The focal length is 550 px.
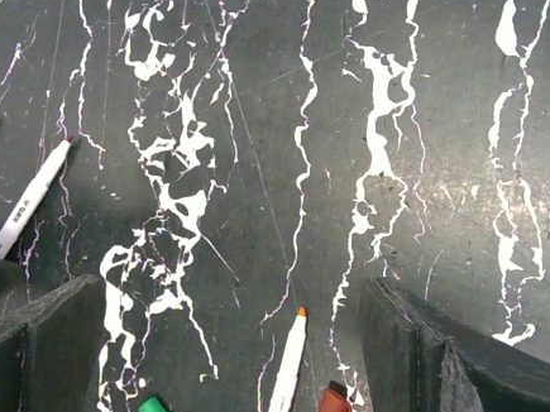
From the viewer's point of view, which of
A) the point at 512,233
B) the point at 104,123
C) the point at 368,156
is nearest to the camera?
the point at 512,233

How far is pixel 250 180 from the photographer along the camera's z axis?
27.8cm

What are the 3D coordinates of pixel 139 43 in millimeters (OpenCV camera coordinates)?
(-75, -90, 304)

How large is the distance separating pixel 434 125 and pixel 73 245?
20.2 cm

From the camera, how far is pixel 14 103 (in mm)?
325

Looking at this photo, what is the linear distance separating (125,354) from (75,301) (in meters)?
0.18

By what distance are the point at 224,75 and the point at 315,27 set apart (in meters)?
0.05

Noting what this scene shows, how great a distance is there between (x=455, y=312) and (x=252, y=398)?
106 millimetres

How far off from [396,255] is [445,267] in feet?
0.07

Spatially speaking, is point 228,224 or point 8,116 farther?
point 8,116

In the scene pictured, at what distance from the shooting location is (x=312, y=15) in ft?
0.91

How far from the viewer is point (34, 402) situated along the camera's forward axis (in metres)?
0.10

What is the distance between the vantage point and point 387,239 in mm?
257

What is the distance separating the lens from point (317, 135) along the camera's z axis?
27.1 centimetres

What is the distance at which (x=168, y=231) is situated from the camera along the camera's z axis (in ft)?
0.95

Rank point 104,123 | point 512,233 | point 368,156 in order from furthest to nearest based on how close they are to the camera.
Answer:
point 104,123 > point 368,156 > point 512,233

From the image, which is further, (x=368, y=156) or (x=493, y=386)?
(x=368, y=156)

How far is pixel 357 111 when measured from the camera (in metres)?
0.27

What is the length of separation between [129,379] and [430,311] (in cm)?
21.9

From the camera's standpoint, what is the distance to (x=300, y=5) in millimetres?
279

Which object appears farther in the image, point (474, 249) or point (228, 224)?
point (228, 224)

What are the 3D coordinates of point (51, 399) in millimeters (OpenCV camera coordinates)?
(-45, 39, 107)

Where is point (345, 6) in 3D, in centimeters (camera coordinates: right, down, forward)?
(3.5, -9.7, 27.3)
